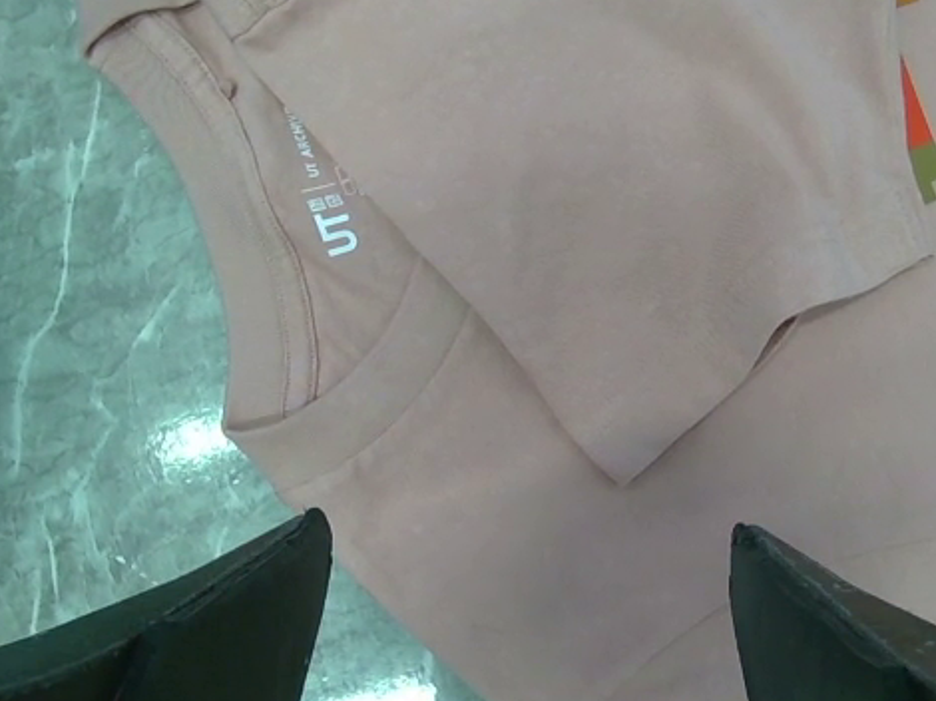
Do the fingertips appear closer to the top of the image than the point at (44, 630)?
Yes.
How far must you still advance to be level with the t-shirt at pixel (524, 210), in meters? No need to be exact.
Roughly 0.14 m ahead of the tips.
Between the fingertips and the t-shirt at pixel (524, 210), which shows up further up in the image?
In the image, the t-shirt at pixel (524, 210) appears further up.
